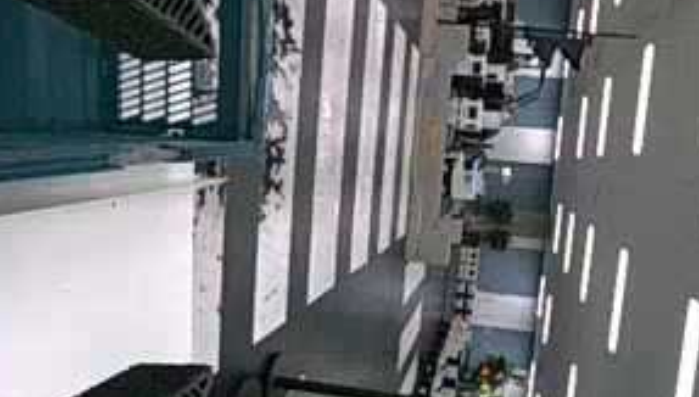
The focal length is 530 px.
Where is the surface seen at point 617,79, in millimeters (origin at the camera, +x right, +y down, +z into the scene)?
(3883, -1741, 7288)

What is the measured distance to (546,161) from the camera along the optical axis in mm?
13439

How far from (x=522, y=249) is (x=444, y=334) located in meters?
3.32

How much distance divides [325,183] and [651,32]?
467.7cm

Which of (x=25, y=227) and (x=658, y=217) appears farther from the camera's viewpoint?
(x=658, y=217)

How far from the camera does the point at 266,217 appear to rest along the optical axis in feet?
8.84

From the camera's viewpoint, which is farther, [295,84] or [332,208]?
[332,208]

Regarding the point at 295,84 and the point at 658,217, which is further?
the point at 658,217

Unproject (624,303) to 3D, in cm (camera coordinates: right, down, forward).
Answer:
(312.8, 119.4, 565.0)

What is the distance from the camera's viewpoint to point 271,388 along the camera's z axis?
9.493 ft

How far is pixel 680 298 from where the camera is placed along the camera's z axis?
4025 mm

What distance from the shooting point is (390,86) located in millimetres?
5012

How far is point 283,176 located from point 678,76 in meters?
4.05

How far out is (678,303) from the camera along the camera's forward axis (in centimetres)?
405.2

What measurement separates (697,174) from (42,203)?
4.67m

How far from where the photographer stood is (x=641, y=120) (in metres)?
5.74

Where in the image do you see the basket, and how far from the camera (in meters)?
(42, 69), 0.468 meters

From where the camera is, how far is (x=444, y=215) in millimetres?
9649
